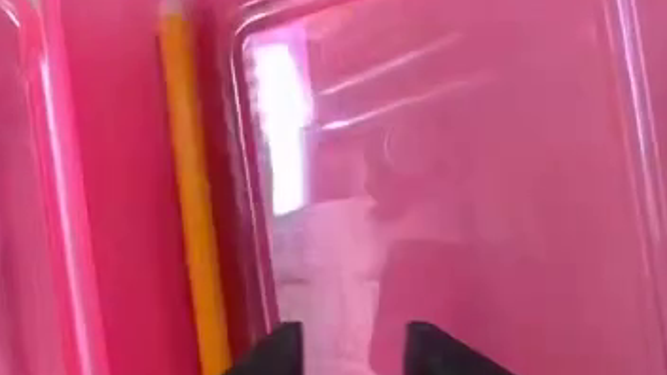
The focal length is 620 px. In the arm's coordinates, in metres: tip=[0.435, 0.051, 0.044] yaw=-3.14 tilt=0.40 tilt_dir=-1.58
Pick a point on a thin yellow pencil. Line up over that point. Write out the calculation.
Thin yellow pencil: pixel (175, 23)
Where the gripper would land: (350, 334)
Error right in the picture ~ -0.042 m
Error up in the picture ~ 0.075 m
Picture right, in the arm's axes = (cos(yaw), sin(yaw)) = (cos(-3.14), sin(-3.14)) = (-1.000, -0.002)
Picture up, in the arm's axes = (-sin(yaw), cos(yaw)) = (0.002, -1.000)
Move = error right * picture right + error up * picture up = -0.042 * (-1.000, -0.002) + 0.075 * (0.002, -1.000) = (0.042, -0.075) m
Target = tip + move = (0.435, 0.051) + (0.042, -0.075) = (0.477, -0.024) m
Distance to move = sqrt(0.042**2 + (-0.075)**2) = 0.086 m
Lined up already (within 0.02 m)? 0.086 >= 0.02, so no
